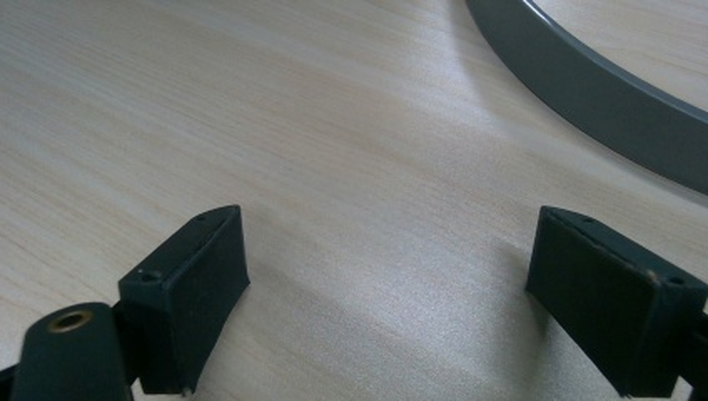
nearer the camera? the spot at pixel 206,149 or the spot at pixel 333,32 The spot at pixel 206,149.
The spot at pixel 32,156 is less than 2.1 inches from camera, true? Nope.
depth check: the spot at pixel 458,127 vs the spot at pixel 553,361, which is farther The spot at pixel 458,127.
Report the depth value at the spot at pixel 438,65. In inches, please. 5.8 inches.
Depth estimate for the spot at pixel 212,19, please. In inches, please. 6.3 inches.
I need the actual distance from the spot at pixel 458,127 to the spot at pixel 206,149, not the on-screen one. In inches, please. 3.6 inches.
